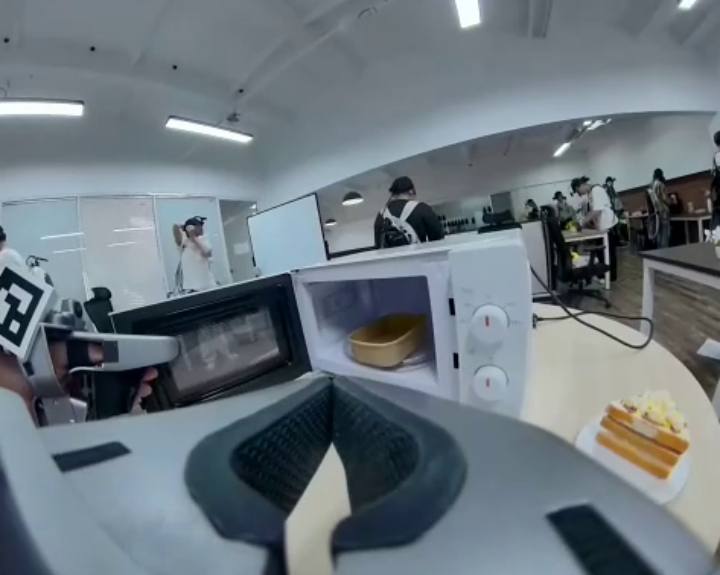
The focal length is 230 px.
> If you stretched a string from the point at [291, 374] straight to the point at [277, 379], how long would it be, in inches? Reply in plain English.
The estimated distance from the point at [277, 379] to the point at [291, 374] is 1.3 inches.
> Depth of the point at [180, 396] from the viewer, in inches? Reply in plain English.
Seen from the camera, the point at [180, 396] lies at a depth of 13.1 inches.
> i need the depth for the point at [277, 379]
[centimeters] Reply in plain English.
The camera is separated from the point at [277, 379] by 45.8 centimeters.
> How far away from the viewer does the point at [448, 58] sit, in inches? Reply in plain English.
Seen from the camera, the point at [448, 58] lies at a depth of 77.0 inches.
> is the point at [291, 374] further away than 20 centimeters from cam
Yes
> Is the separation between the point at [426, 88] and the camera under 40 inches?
No
